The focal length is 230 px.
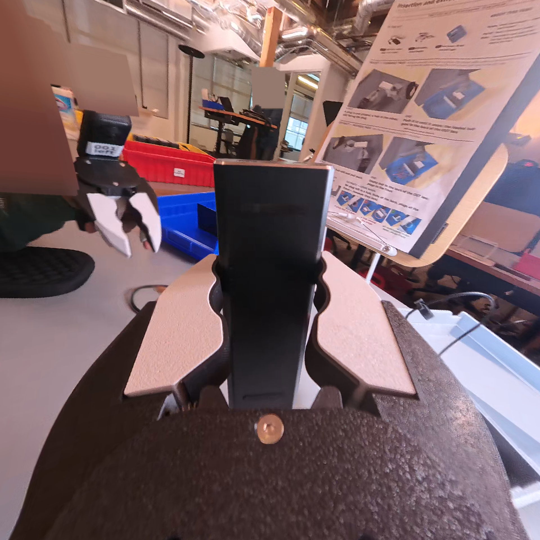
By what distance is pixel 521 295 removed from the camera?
1184 millimetres

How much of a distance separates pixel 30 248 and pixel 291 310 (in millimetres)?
544

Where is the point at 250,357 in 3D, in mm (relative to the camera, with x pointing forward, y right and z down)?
(132, -11, 51)

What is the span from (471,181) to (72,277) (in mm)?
664

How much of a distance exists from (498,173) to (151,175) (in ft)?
3.283

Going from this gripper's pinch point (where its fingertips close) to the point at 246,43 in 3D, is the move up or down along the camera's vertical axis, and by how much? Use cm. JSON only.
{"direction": "up", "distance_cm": 448.1}

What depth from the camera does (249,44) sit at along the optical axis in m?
4.495

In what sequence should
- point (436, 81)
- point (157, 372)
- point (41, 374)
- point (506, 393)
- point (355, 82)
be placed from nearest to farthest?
point (157, 372), point (41, 374), point (506, 393), point (436, 81), point (355, 82)

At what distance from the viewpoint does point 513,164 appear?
3.810ft

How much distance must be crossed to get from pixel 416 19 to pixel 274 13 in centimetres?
457.9

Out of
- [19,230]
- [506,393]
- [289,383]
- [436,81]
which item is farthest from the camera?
[436,81]

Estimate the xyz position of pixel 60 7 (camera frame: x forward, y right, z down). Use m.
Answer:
(4.163, -3.858, -4.819)

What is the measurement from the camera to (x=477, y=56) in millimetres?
369

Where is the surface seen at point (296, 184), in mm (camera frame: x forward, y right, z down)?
(91, 10, -35)

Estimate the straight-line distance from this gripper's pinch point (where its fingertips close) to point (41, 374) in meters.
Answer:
0.306

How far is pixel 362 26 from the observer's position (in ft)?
10.729

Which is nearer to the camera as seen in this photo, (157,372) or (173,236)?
(157,372)

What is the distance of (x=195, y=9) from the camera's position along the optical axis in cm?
459.7

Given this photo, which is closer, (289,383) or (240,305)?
(240,305)

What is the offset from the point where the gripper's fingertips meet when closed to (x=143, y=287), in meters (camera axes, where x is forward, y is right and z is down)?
(0.268, -0.229, 0.041)

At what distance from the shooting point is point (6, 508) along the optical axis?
17.2cm

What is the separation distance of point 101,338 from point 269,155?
13.228ft

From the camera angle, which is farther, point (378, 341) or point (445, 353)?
point (445, 353)

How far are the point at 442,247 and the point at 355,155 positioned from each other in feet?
0.831

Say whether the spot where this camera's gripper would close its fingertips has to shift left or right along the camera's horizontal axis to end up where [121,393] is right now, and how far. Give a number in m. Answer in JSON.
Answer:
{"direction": "left", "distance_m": 0.039}

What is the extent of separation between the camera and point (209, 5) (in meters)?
4.180

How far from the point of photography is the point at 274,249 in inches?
4.09
